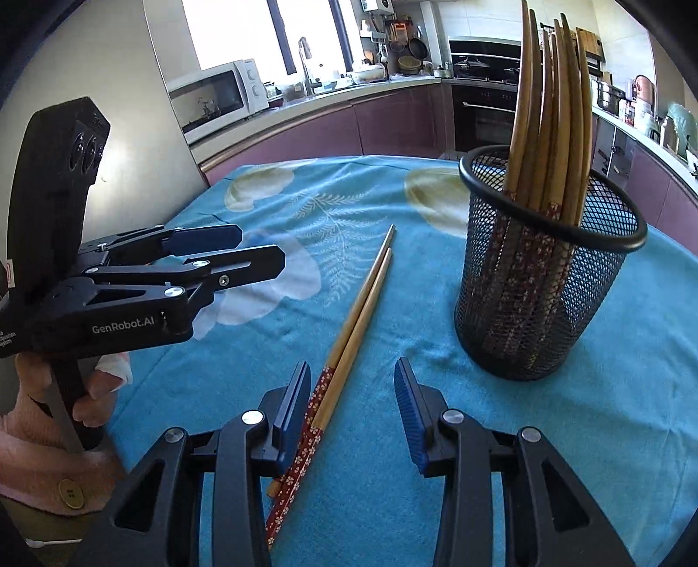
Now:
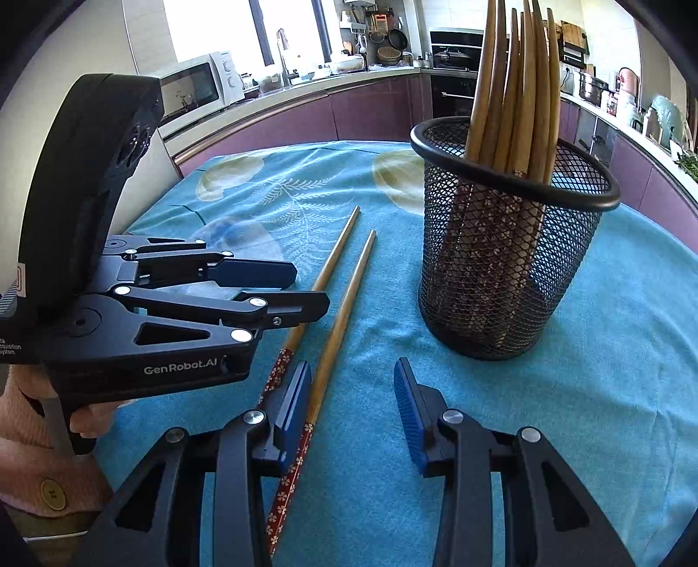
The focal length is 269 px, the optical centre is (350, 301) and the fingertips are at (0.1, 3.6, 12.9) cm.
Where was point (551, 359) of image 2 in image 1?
[575, 380]
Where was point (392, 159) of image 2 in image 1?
[423, 177]
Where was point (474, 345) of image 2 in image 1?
[507, 367]
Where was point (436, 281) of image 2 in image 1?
[474, 305]
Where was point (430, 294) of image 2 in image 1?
[468, 317]
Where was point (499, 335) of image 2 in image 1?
[530, 358]
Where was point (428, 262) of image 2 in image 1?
[466, 286]
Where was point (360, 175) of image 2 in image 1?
[393, 192]
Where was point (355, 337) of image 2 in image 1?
[394, 357]
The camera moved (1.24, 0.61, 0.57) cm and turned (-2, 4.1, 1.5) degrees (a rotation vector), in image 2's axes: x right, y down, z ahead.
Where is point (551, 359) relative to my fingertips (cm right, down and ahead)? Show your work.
In image 1: (575, 380)
Lens distortion: too large to triangulate
Depth by eye ≈ 11.2 cm
Right of the camera ≈ 10.8 cm
Down from the camera ≈ 3.1 cm
From the fingertips = (right, down, depth) − fingertips = (10.8, 3.1, 11.2) − (0.1, 3.6, 12.9) = (10.7, -0.5, -1.7) cm
If I closed now, would that point be between the fingertips? no
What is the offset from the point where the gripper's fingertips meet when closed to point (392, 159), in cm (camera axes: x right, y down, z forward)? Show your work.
In image 1: (423, 177)
Lens distortion: too large to triangulate
Depth by eye ≈ 26.0 cm
Right of the camera ≈ 4.5 cm
Down from the camera ≈ -15.4 cm
From the fingertips = (right, down, depth) − fingertips = (4.5, -15.4, 26.0) − (0.1, 3.6, 12.9) = (4.4, -19.0, 13.1) cm
If I closed now, would that point be between the fingertips? no
